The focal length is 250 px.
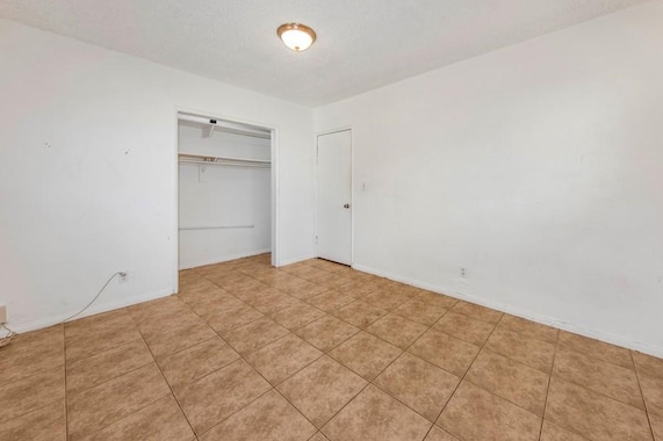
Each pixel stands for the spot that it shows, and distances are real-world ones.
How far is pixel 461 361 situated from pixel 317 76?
3.41m

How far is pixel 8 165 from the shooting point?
2.40m

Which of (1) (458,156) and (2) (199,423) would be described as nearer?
(2) (199,423)

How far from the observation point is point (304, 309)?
280cm

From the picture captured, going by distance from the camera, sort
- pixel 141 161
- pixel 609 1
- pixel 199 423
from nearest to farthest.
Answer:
pixel 199 423, pixel 609 1, pixel 141 161

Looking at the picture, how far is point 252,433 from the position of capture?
142 cm

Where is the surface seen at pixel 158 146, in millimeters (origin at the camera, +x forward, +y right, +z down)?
(3103, -2004, -869)

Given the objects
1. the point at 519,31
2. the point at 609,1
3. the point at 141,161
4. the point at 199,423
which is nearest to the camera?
the point at 199,423

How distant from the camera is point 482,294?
2.74 meters

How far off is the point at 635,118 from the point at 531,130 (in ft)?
2.23

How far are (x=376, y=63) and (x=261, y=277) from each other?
321 centimetres

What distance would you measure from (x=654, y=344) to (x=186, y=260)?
18.3 ft

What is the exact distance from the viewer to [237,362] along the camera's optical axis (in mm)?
1991

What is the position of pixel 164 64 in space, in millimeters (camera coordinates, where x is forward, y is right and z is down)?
(3065, -1927, -1828)

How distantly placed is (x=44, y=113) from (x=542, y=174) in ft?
15.4

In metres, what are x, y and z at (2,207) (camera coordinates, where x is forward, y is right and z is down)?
(2.39, -2.82, -0.12)

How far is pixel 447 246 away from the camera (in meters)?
2.99

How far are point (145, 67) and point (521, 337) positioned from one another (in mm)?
4754

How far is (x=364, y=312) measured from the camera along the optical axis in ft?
8.79

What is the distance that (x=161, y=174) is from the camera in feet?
10.3

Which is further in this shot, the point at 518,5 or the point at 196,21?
the point at 196,21

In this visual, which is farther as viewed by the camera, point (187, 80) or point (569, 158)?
point (187, 80)

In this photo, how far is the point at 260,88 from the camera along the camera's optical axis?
12.1 feet
